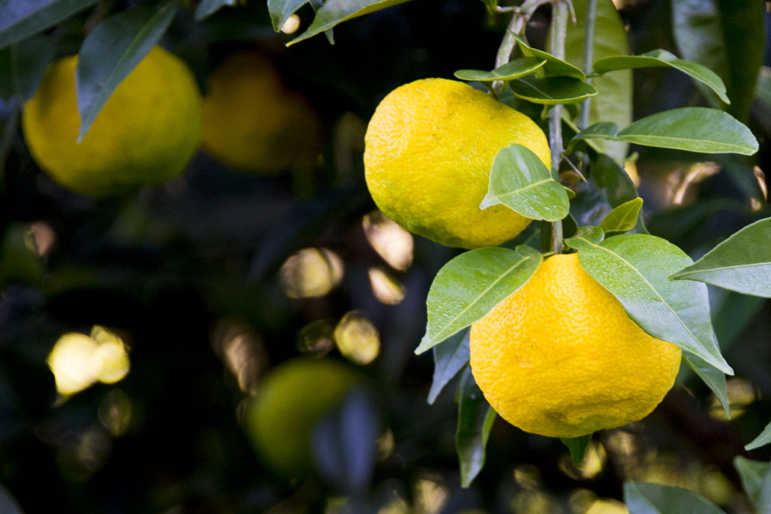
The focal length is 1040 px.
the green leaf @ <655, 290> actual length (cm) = 5.8
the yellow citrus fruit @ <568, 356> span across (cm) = 7.0
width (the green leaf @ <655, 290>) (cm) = 2.7
